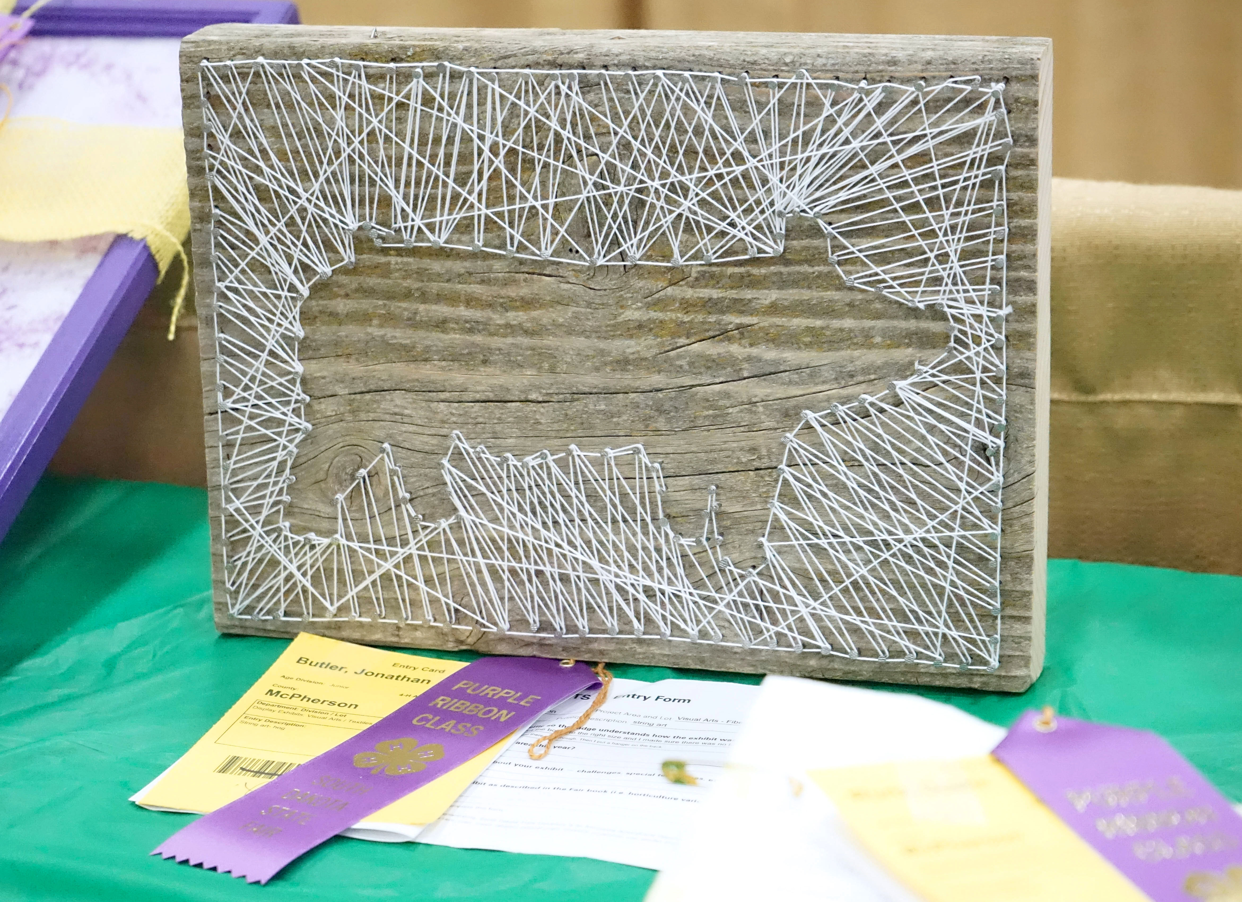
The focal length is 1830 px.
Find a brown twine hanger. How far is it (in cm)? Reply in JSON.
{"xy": [580, 719], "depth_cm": 72.8}
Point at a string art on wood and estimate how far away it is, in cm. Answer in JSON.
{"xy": [630, 343], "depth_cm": 74.0}
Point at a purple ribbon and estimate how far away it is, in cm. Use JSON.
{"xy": [375, 765], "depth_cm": 69.1}
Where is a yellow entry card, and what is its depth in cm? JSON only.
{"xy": [311, 727], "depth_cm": 72.4}
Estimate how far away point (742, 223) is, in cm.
71.9
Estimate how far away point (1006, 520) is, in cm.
72.1
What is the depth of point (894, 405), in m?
0.721
